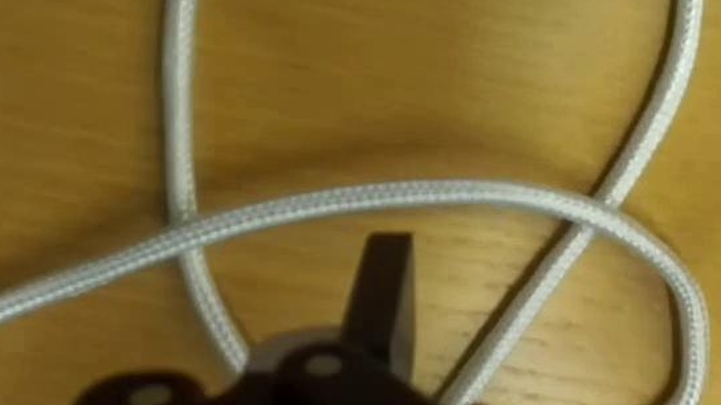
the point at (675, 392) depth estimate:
23 cm
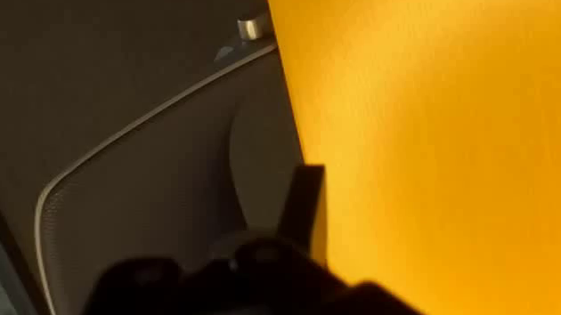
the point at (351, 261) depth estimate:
72 cm
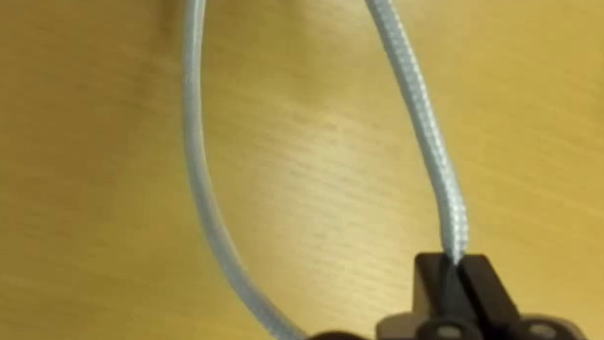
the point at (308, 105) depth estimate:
28 cm
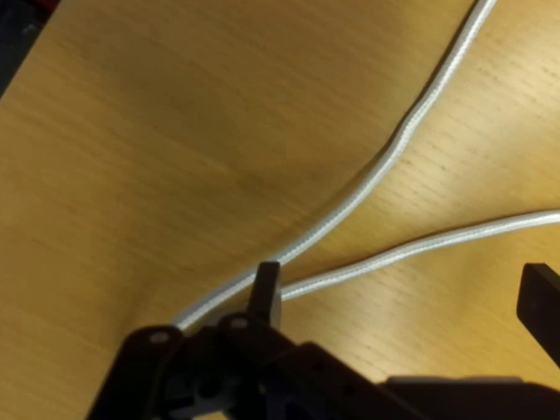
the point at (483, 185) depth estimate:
19 cm
